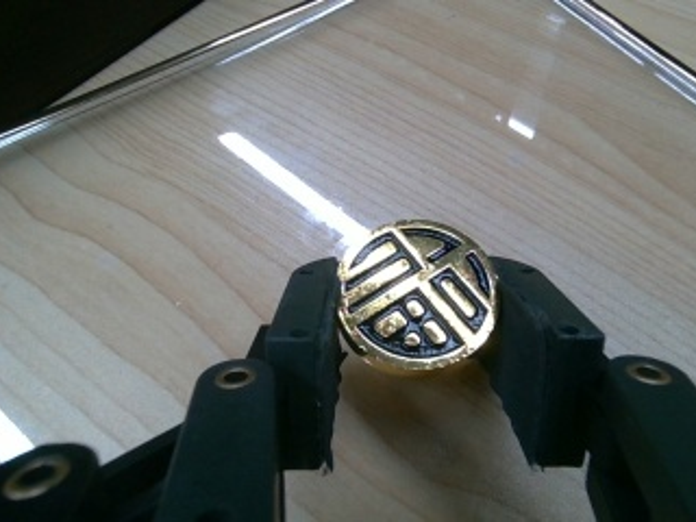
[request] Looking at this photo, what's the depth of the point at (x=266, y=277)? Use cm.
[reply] around 12.9 centimetres
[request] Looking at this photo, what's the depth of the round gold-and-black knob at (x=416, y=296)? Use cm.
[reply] around 8.8 centimetres
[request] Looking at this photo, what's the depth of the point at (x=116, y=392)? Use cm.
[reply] around 11.8 centimetres
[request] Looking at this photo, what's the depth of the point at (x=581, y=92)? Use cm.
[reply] around 15.1 centimetres
